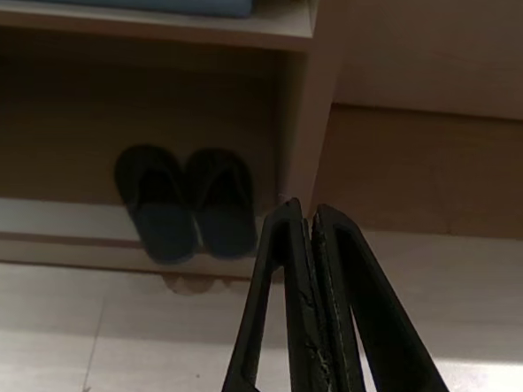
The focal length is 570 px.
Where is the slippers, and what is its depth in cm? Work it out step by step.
Pixel: (188, 203)
Opposite edges: (126, 207), (253, 195)
Size in pixels = √((253 − 126)² + (207 − 195)²) = 128 px
Physical size ≈ 20.7 cm
Distance from the camera = focal length × physical size / size in pixels = 570 × 20.7 / 128 = 92.2 cm
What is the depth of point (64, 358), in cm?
82.3
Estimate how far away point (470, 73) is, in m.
1.270
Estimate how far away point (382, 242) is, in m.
1.042
